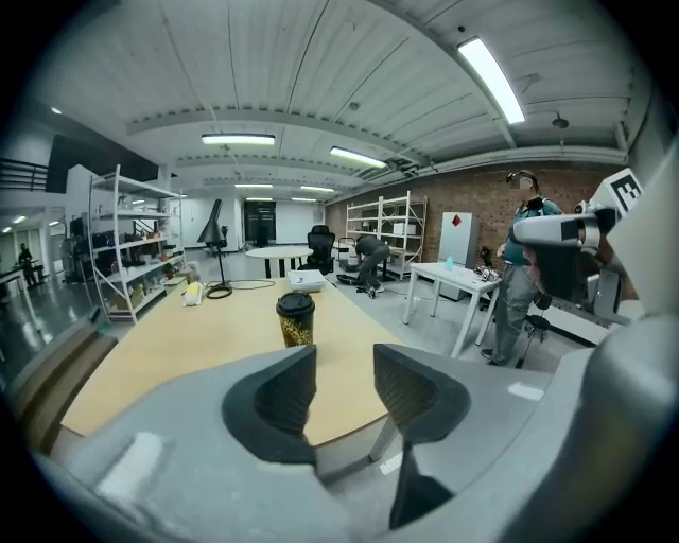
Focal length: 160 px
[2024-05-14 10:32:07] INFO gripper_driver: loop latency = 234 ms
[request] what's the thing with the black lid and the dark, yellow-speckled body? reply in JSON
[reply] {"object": "disposable coffee cup"}
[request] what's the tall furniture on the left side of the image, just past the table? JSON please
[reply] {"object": "white metal shelving unit"}
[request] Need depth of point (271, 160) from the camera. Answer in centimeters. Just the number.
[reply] 304
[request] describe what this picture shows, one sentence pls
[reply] A fisheye view from a gripper in a workshop-like room, with tables, shelving units and a few people around under fluorescent ceiling lights.
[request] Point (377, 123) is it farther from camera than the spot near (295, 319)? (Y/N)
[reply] Y
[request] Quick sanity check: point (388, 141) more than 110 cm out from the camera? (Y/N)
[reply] Y
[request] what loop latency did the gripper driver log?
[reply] The gripper driver logged a loop latency of 234 ms.
